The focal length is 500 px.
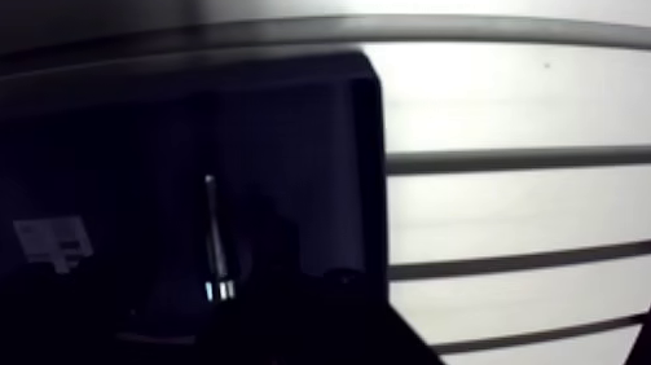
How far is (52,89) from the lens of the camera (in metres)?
0.162

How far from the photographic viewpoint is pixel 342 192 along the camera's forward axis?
0.176 metres

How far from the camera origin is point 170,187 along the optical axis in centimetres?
17.2

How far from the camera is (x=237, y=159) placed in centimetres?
16.9

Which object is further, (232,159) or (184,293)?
(184,293)

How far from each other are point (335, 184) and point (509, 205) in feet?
0.238

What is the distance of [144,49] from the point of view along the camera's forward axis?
0.161m

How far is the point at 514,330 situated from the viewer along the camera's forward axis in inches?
8.80

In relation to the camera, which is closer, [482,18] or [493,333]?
[482,18]

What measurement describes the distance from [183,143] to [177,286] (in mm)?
64

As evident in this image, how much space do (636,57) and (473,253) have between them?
0.347 ft

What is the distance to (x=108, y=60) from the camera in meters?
0.161

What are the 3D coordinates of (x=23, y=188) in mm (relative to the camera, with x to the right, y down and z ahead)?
(-119, 3, 170)

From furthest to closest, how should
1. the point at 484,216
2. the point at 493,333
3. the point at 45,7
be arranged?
the point at 493,333
the point at 484,216
the point at 45,7

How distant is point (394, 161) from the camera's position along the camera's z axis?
0.185 m

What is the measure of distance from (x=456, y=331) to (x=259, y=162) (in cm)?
12.6

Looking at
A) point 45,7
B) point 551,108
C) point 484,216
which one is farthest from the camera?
point 484,216

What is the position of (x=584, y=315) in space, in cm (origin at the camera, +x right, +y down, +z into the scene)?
(13.3, 6.7, 22.2)

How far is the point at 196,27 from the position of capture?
15.9cm

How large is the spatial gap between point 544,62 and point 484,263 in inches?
3.56

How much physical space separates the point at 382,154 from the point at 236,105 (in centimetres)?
5.1

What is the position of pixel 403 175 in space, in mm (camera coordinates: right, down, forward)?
(29, -3, 184)
